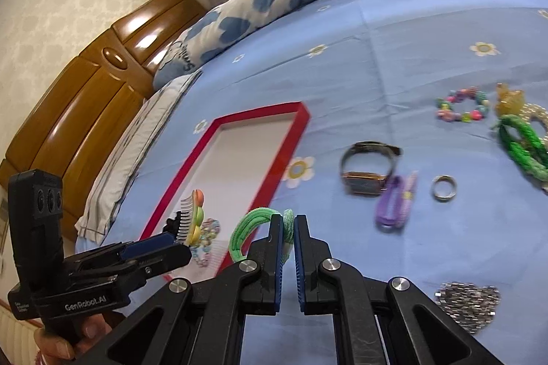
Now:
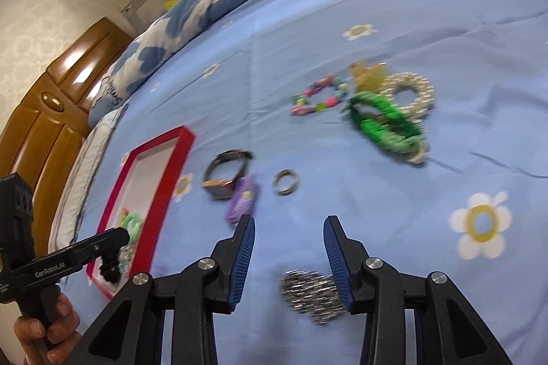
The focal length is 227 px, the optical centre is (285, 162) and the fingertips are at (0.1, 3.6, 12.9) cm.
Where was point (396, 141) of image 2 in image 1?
[539, 168]
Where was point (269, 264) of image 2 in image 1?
[429, 273]
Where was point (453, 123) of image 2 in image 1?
out of view
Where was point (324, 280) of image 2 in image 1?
[478, 292]
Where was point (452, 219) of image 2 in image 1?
out of view
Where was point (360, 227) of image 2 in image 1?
[510, 243]
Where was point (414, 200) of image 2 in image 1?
out of view
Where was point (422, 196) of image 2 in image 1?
out of view
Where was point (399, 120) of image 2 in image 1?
[541, 150]
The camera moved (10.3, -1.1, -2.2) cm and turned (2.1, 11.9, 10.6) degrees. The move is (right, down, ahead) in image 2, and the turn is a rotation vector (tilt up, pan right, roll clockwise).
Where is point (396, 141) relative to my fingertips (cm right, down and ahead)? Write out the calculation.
Match in image 1: (539, 168)
Lens distortion: too large to triangulate
Depth ≈ 15.9 cm
Right of the camera ≈ 8.5 cm
Down from the camera ≈ -1.6 cm
From the fingertips = (right, down, depth) − fingertips = (8.5, -1.6, 15.9) − (0.1, 3.6, 12.9) = (8.4, -5.2, 3.0) cm
Between the fingers? no
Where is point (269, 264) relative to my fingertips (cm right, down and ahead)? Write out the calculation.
Match in image 1: (429, 273)
Lens distortion: too large to triangulate
Depth ≈ 16.8 cm
Right of the camera ≈ -1.3 cm
Down from the camera ≈ 8.2 cm
From the fingertips = (right, down, depth) − fingertips = (-1.3, 8.2, 16.8) − (0.1, 3.6, 12.9) = (-1.4, 4.6, 3.9) cm
Between the fingers? no
